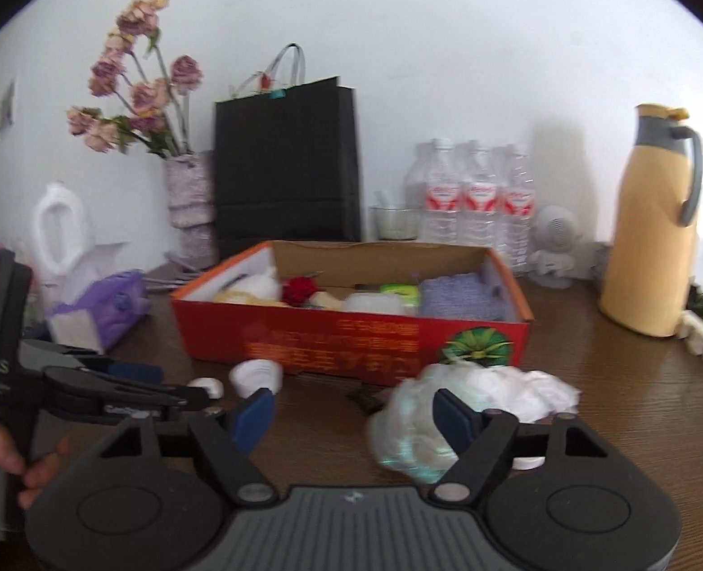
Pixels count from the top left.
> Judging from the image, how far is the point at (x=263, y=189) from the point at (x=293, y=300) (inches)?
The direct distance between the point at (x=263, y=189) and the point at (x=293, y=300) works out to 9.5 inches.
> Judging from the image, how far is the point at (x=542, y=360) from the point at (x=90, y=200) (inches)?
The direct distance between the point at (x=542, y=360) and the point at (x=90, y=200) works out to 47.5 inches.
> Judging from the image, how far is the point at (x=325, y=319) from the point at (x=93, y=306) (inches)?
The direct distance between the point at (x=325, y=319) and the point at (x=93, y=306) works out to 11.4 inches.
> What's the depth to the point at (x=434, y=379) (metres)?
The range from the camera to the point at (x=434, y=379) is 0.192 metres.
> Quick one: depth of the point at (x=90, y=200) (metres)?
The estimated depth of the point at (x=90, y=200) from the camera is 0.808 metres.
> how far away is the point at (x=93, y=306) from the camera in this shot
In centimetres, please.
Measured from the camera, the point at (x=93, y=306) is 31.0 centimetres away.
